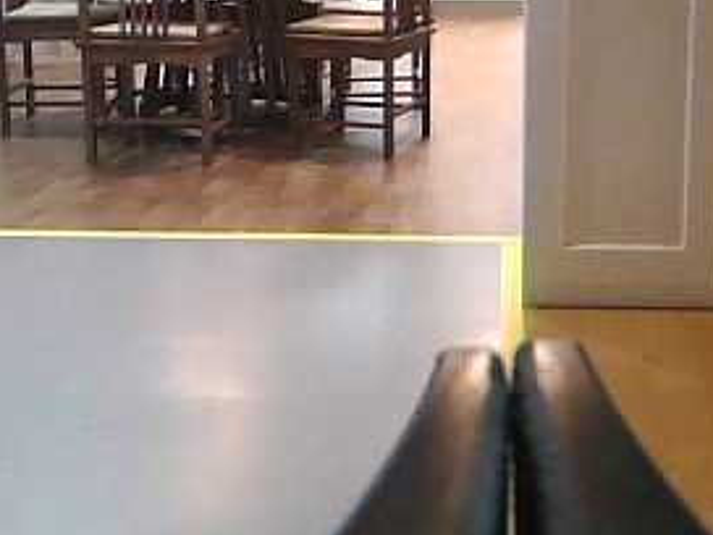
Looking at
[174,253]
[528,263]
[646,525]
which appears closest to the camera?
[646,525]

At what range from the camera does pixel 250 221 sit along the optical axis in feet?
12.241

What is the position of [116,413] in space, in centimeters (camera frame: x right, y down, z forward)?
(-45.7, 27.7, 264.2)

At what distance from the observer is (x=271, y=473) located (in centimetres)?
233.8

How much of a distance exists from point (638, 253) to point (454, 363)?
9.032ft

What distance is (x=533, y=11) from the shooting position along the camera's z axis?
8.681ft

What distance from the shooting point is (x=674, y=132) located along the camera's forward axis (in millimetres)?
2696

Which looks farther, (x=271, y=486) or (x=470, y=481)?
(x=271, y=486)

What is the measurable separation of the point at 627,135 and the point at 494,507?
270.0cm

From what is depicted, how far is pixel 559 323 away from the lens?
2.820 meters

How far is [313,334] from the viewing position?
9.456 feet

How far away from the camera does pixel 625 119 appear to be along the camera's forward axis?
2700 mm

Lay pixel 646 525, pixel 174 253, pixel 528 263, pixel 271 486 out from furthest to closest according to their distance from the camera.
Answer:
1. pixel 174 253
2. pixel 528 263
3. pixel 271 486
4. pixel 646 525

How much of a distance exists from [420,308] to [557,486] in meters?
2.924

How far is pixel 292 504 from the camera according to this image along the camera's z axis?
88.93 inches

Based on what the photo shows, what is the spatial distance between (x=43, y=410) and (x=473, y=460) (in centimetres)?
267.3

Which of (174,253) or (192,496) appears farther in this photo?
(174,253)

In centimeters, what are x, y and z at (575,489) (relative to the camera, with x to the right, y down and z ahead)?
(1.5, 1.5, 9.0)

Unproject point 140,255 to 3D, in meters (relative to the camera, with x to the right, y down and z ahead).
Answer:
(-0.562, -0.035, 3.523)

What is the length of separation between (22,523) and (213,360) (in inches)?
23.96

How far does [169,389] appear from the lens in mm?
2713

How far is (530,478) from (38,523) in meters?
2.285
